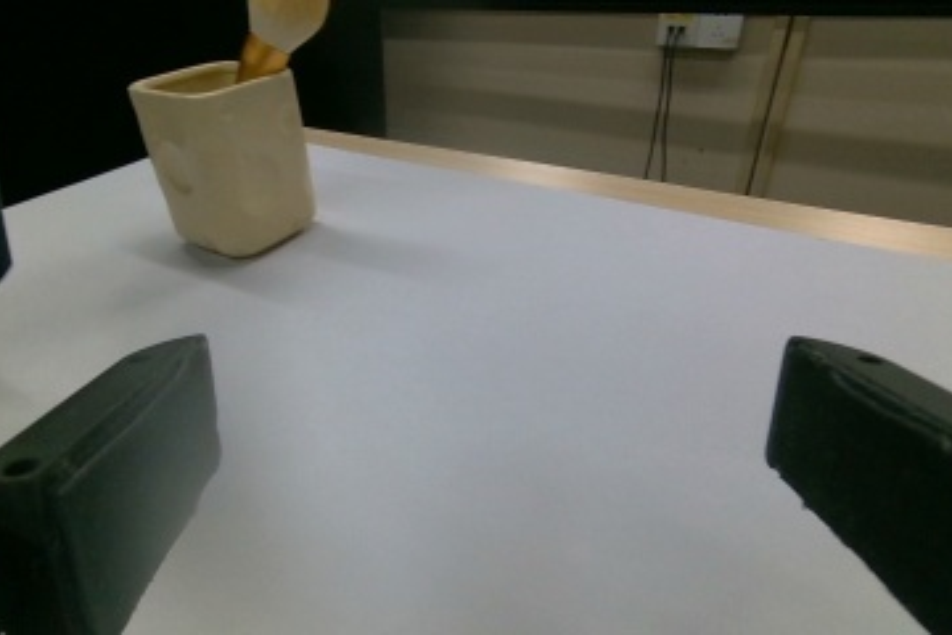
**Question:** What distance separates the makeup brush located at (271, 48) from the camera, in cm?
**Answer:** 35.0cm

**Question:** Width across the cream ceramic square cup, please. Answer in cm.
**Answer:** 9.3cm

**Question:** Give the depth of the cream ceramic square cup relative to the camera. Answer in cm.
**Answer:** 33.3cm

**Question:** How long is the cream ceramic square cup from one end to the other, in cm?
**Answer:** 13.6cm

